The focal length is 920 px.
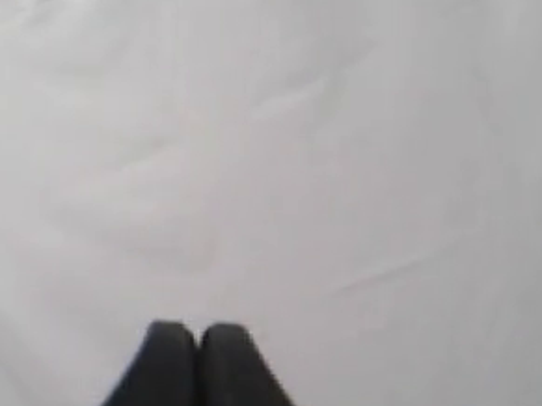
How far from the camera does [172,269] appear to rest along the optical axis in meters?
1.120

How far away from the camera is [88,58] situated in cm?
111.5

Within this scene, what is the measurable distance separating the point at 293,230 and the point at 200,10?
285mm

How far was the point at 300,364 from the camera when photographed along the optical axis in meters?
1.113

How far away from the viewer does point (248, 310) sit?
3.674 ft

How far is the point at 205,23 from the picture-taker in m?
1.083

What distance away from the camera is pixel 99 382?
44.00 inches

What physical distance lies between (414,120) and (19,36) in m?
0.496

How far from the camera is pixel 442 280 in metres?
1.071

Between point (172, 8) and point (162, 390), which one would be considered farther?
point (172, 8)

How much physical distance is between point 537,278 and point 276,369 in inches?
12.37

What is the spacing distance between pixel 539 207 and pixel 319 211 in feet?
0.784

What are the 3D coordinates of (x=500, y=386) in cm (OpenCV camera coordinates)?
(25.0, 20.1, 106.1)

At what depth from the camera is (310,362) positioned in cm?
111.0

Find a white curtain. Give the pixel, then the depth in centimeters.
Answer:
(421,82), 105.6 centimeters

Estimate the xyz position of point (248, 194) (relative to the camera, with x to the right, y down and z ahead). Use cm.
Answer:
(-2.7, -1.0, 110.5)
